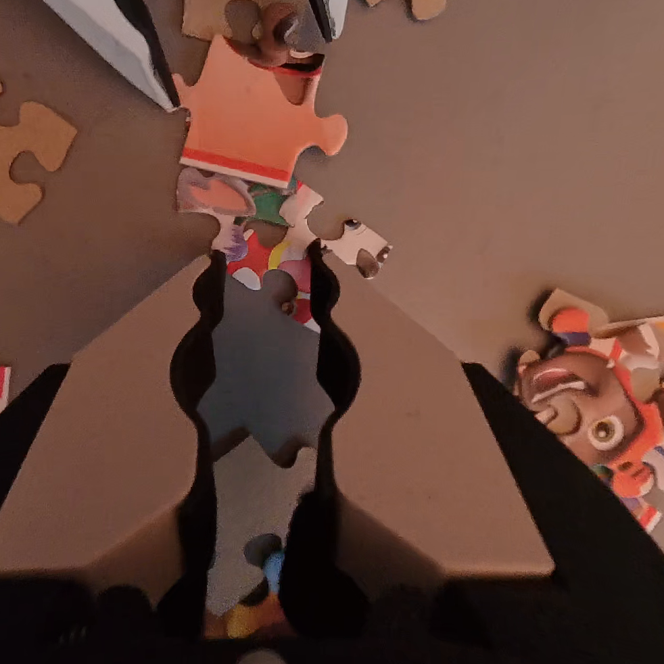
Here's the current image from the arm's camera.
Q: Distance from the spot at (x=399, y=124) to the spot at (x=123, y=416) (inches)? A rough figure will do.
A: 5 inches
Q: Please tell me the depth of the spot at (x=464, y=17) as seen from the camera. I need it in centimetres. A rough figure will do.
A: 16 centimetres
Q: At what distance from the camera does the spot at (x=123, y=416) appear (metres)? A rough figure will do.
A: 0.08 metres
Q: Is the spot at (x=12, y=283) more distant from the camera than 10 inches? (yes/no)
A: no
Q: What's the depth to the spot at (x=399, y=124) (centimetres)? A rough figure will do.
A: 16 centimetres
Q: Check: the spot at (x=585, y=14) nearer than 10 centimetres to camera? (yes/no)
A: no
